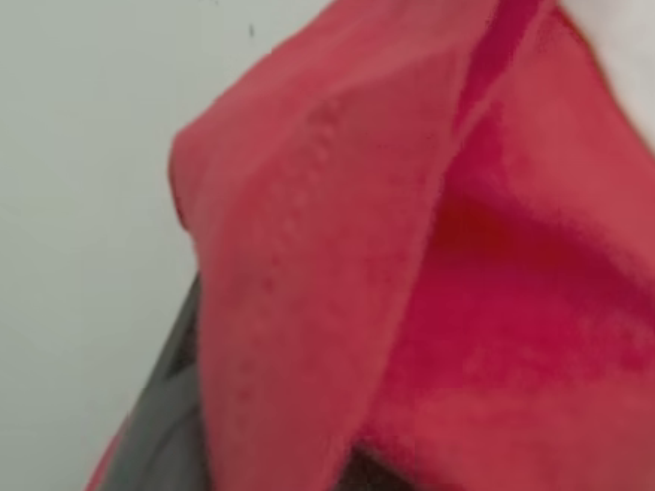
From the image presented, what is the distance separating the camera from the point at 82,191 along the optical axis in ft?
1.700

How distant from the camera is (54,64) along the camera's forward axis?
487 mm

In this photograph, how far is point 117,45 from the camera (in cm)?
48.6

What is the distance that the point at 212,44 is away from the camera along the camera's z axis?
49.1cm

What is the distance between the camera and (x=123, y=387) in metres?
0.573

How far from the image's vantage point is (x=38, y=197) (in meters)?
0.517

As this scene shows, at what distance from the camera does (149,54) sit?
1.608 feet
